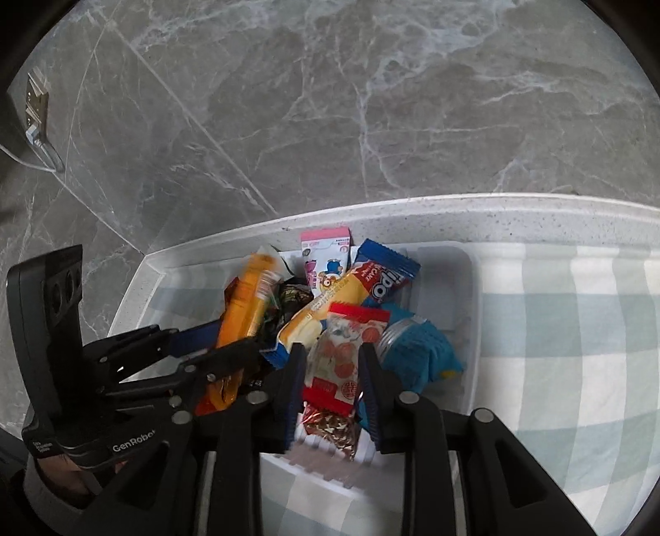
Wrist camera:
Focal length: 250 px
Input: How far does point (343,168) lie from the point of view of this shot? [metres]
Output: Its depth is about 0.179 metres.
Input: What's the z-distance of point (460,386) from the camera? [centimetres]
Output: That's 13.2 centimetres.
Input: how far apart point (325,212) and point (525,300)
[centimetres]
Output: Straight line: 18.8 centimetres.
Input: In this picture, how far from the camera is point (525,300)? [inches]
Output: The camera is 6.0 inches from point (525,300).
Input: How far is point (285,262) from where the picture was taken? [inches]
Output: I'd say 10.5 inches.
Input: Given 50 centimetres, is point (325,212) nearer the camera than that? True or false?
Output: True.
